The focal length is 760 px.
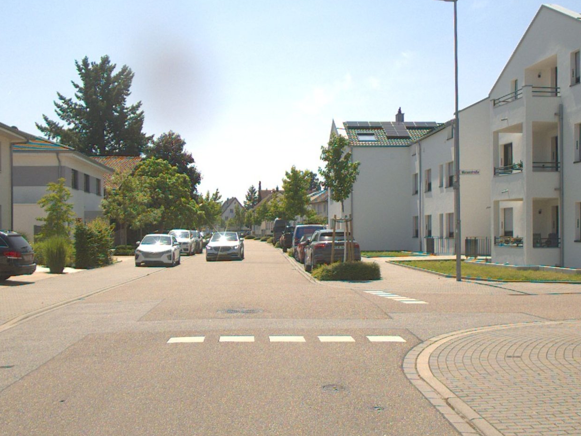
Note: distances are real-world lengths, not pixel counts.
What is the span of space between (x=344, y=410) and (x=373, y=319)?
6342 mm

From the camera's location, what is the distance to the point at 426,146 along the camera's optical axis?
4985 cm

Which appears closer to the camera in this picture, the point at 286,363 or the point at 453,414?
the point at 453,414

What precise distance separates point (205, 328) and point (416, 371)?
424 centimetres

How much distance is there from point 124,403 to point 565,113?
87.2 ft

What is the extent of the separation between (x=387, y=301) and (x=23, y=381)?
9010 mm

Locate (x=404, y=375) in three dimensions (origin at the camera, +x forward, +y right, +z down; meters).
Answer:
(8.00, 1.20, 1.59)

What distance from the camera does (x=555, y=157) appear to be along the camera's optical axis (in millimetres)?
32963

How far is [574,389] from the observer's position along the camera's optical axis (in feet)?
23.7

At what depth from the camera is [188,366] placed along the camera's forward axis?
8.55 meters

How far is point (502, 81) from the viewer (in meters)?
35.6

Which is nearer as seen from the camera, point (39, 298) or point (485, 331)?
point (485, 331)

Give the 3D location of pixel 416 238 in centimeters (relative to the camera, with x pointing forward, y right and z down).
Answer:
(5305, 880, 134)

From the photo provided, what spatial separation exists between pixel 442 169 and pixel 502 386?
40102 mm

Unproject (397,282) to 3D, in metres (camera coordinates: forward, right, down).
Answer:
(21.90, 3.09, 1.78)

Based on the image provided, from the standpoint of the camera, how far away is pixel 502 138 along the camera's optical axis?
35.6m

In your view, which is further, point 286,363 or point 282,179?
point 282,179

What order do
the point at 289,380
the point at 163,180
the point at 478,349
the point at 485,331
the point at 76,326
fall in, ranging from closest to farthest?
the point at 289,380 → the point at 478,349 → the point at 485,331 → the point at 76,326 → the point at 163,180

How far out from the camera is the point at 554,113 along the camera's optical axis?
30028 mm

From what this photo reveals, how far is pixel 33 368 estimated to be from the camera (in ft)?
28.5

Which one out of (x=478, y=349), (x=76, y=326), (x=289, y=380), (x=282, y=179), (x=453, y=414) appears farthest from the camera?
(x=282, y=179)

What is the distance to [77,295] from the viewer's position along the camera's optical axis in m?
19.0

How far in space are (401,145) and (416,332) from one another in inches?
1757
